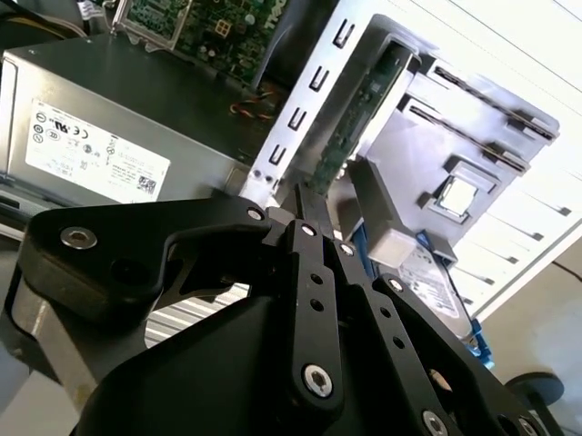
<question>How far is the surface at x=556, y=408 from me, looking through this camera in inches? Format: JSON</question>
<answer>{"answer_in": 79.3}</answer>
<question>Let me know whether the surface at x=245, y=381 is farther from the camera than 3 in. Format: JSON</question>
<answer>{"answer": false}</answer>
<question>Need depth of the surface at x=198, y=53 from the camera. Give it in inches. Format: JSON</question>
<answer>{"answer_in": 12.2}</answer>
